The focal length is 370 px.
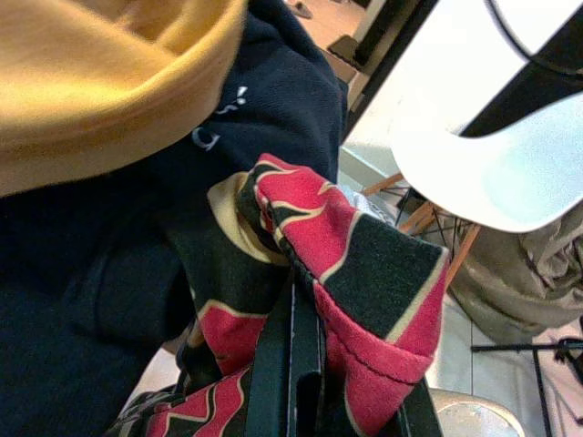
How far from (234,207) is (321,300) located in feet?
0.173

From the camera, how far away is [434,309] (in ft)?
0.208

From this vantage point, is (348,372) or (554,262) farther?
(554,262)

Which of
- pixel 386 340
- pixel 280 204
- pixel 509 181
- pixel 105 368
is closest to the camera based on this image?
pixel 386 340

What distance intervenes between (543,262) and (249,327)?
1136 millimetres

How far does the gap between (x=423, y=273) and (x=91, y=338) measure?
0.116m

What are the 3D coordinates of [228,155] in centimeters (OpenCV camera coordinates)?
(-2.8, -2.6, 15.4)

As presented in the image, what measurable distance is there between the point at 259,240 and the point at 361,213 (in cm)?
4.0

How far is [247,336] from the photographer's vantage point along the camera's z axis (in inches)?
4.37

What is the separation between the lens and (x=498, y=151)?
1.000m

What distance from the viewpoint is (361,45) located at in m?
1.173

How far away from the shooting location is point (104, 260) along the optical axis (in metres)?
0.127

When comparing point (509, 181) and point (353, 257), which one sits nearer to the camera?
point (353, 257)

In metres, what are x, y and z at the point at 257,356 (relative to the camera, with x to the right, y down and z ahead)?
(-0.007, 0.027, 0.072)

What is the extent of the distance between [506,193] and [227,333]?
0.987 m

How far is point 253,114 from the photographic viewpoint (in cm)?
16.5

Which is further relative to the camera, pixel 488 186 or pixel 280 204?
pixel 488 186

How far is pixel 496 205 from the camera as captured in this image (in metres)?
0.909

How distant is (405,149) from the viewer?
39.43 inches

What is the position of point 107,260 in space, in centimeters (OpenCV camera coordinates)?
(-6.5, 1.5, 12.7)

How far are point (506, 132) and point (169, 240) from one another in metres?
1.103

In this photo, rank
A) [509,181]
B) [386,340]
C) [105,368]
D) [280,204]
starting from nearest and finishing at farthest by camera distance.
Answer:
1. [386,340]
2. [280,204]
3. [105,368]
4. [509,181]

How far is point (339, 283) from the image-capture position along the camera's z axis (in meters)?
0.070
